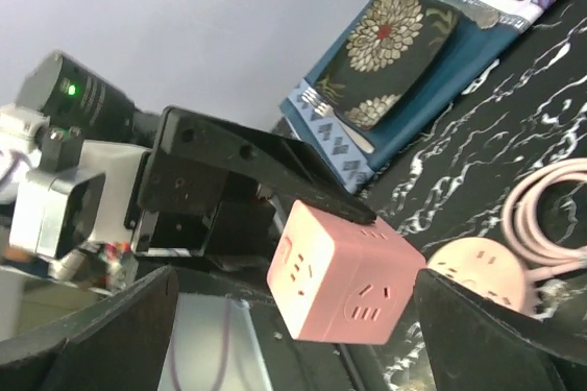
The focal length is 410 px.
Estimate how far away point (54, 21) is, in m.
0.617
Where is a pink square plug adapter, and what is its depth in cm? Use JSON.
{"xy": [341, 278], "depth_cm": 20.0}
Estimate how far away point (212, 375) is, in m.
0.657
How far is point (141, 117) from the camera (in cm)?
30.2
